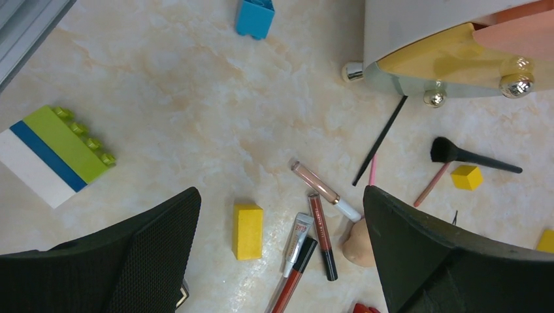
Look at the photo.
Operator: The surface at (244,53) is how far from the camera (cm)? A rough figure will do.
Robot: The surface at (244,53) sits about 29 cm away.
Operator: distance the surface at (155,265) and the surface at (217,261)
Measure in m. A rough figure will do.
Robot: Straight line: 0.21 m.
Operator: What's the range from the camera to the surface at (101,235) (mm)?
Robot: It's 85 mm away.
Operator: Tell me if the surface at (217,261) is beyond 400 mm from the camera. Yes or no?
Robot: No
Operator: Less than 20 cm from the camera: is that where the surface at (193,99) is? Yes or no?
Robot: No
